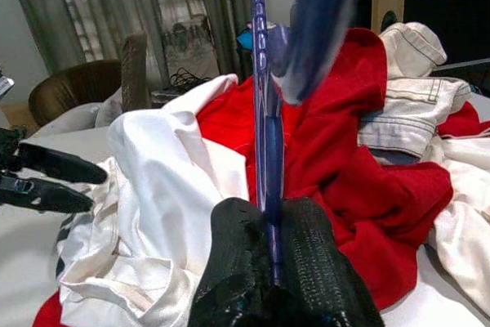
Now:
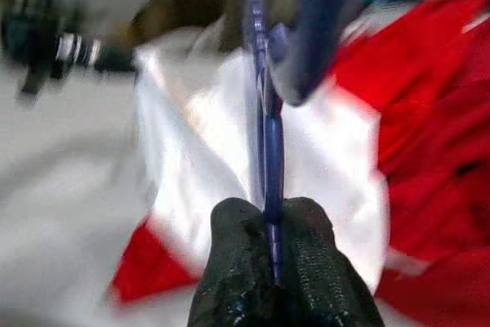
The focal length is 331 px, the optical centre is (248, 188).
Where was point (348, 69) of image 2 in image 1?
[223, 117]
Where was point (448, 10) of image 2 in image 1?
hidden
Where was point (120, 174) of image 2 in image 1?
[20, 260]
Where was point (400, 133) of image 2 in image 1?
hidden
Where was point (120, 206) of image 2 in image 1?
[22, 293]
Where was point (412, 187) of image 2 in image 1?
hidden
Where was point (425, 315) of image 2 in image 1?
hidden
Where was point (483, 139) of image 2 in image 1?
[334, 154]
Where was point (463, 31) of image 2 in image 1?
hidden
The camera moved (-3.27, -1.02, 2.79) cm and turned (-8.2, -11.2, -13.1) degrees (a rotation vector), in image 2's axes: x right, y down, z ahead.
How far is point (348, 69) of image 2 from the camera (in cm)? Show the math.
Match in image 1: (223, 117)
Lens distortion: small
Without the rotation = (223, 117) rotated by (8.2, 11.2, 13.1) degrees = (311, 68)
Parallax in x = 311 - 348 = -37 px
Pixels from centre = 311 - 248 = 63 px
Depth = (focal length × move right - pixels from centre × move ahead) / parallax = (331 × (-3.27) - 63 × 2.79) / (-37) = (-1082.37 - 175.77) / (-37) = -1258.14 / (-37) = 34.0 cm
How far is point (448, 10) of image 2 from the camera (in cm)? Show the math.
Match in image 1: hidden, so can't triangulate
Estimated depth ≈ 36.8 cm
